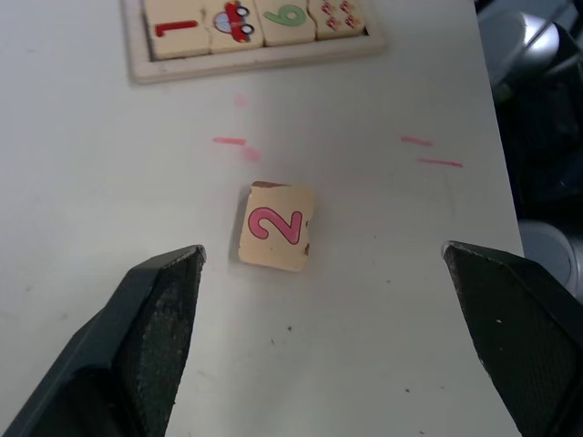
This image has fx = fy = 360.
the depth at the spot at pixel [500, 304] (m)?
0.077
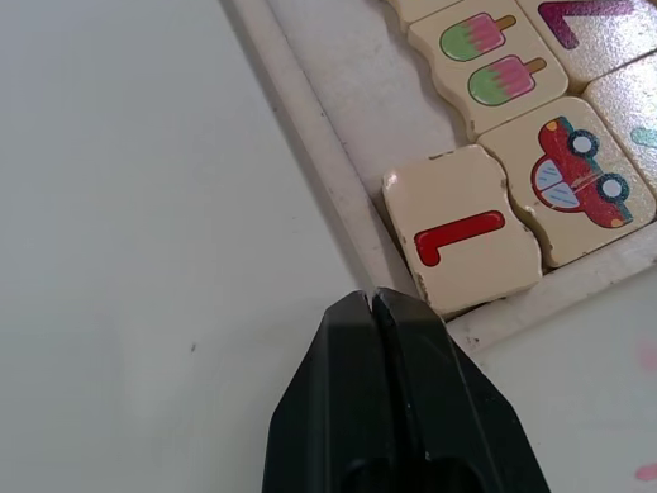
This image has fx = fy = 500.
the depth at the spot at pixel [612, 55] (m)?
0.121
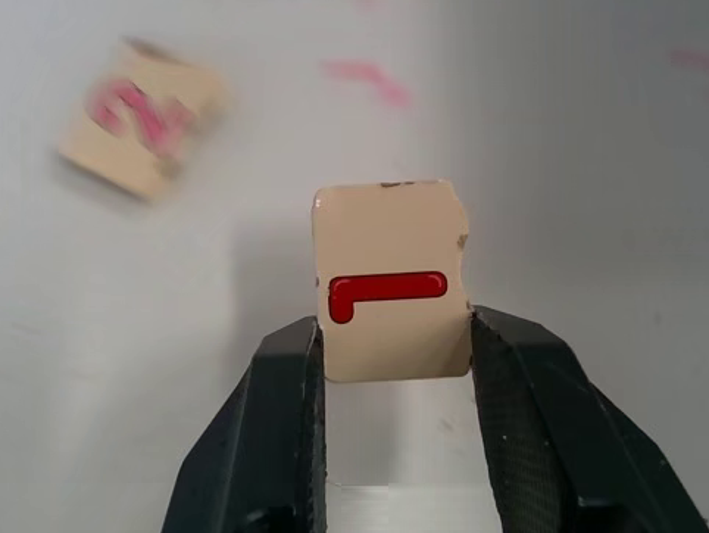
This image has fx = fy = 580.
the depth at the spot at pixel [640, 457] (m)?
0.064
